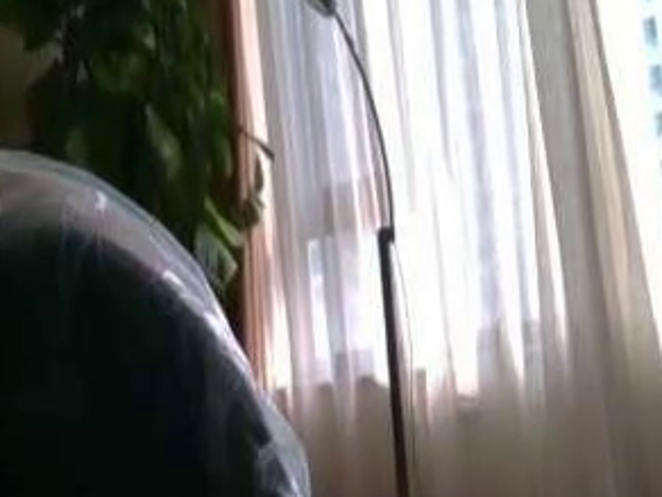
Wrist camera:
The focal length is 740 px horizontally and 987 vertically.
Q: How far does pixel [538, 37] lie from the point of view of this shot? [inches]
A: roughly 87.2 in
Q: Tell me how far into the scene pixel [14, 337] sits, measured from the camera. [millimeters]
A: roughly 206 mm
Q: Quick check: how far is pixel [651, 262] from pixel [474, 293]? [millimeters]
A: roughly 477 mm
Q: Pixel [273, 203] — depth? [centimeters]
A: roughly 256.3 cm
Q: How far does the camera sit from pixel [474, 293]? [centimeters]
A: roughly 227.3 cm
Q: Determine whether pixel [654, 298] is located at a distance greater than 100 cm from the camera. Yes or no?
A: yes
